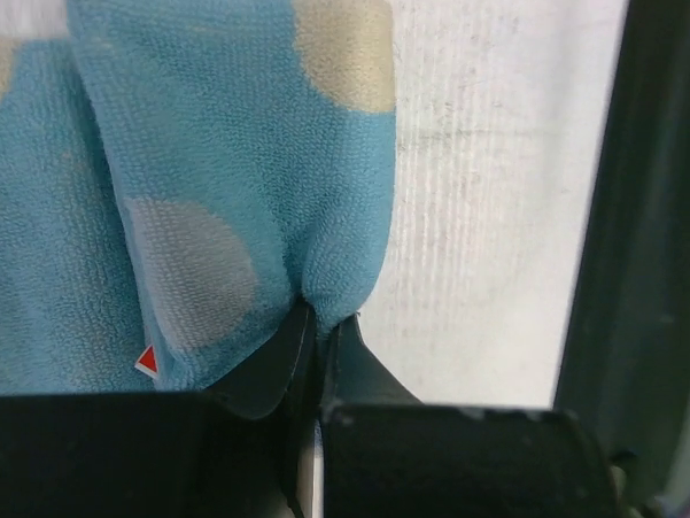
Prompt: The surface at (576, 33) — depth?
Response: 0.188 metres

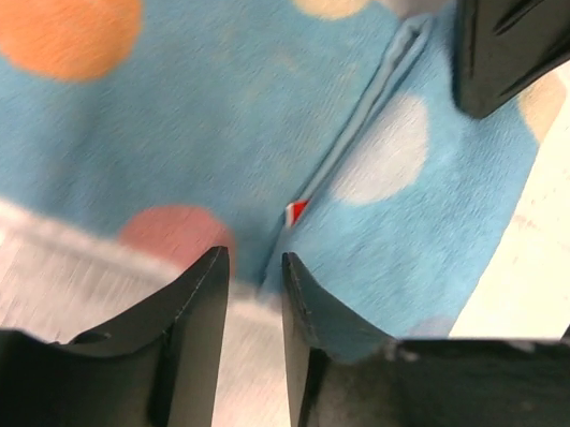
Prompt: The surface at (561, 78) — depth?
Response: 0.216 metres

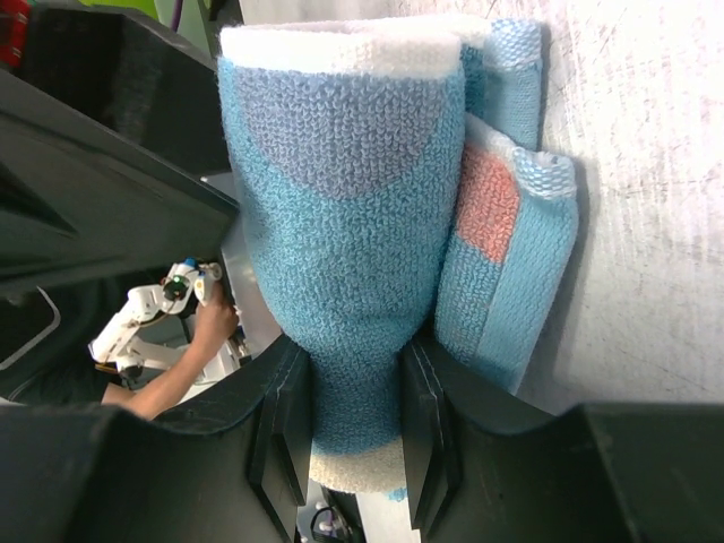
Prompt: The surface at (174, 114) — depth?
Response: 0.171 metres

